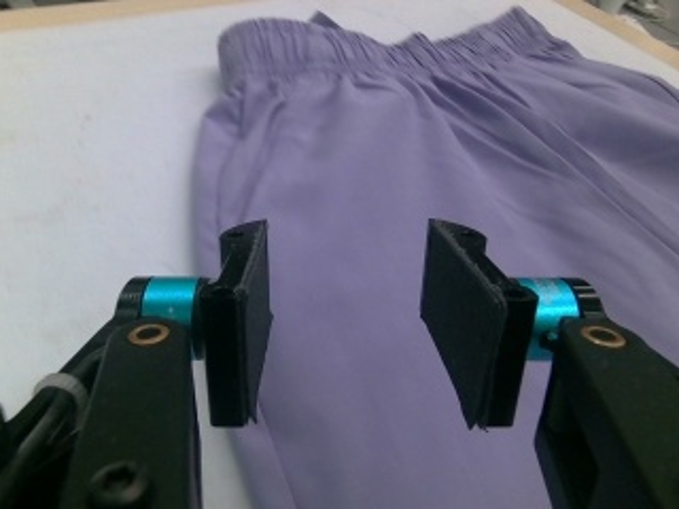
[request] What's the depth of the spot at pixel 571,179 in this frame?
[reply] 0.259 meters, roughly.
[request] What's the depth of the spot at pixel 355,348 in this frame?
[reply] 0.163 meters, roughly.
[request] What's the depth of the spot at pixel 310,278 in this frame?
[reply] 0.178 meters, roughly.
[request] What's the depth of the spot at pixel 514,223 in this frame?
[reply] 0.225 meters, roughly.
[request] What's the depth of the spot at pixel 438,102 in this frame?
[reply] 0.286 meters, roughly.
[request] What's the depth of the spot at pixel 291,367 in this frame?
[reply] 0.153 meters, roughly.
